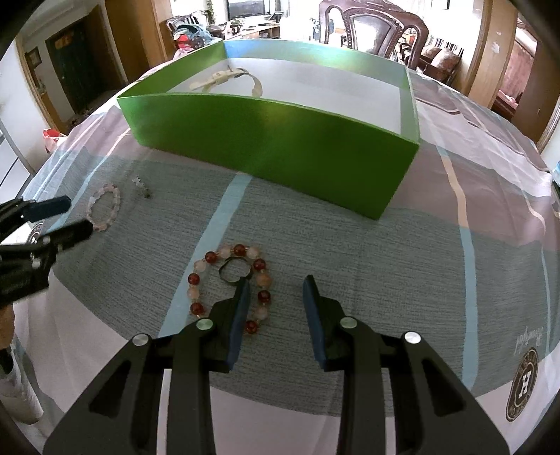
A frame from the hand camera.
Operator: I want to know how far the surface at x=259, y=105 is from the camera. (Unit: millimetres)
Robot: Looks like 112 mm.
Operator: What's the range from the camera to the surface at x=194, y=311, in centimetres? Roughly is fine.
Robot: Around 12 cm.
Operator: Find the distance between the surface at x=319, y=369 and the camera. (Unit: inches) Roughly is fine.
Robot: That's 4 in.
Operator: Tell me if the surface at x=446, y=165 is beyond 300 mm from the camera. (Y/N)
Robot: N
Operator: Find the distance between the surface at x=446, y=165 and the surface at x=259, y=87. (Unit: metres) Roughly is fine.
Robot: Around 0.23 m.
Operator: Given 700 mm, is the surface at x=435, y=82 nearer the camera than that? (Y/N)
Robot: Y
